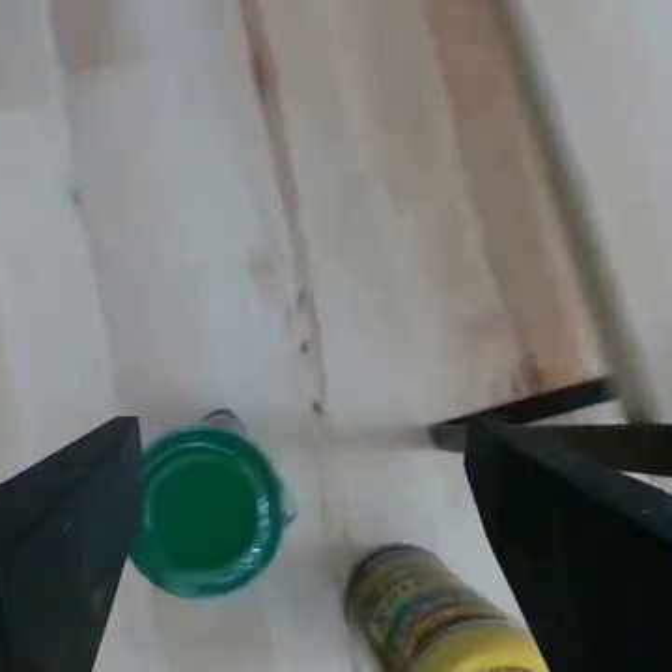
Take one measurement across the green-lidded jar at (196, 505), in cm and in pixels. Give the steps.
Actual size ~ 4.3 cm
Opposite edges: (155, 443), (247, 582)
Apparent size = sqrt((247 - 155)**2 + (582 - 443)**2) = 167 px
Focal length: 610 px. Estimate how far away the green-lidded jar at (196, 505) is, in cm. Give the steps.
Distance from the camera = focal length * actual size / apparent size = 610 * 4.3 / 167 = 15.7 cm
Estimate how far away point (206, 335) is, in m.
0.27
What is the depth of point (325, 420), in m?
0.27
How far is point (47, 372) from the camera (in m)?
0.27
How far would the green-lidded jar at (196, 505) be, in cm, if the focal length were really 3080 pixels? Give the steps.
Distance from the camera = focal length * actual size / apparent size = 3080 * 4.3 / 167 = 79.3 cm
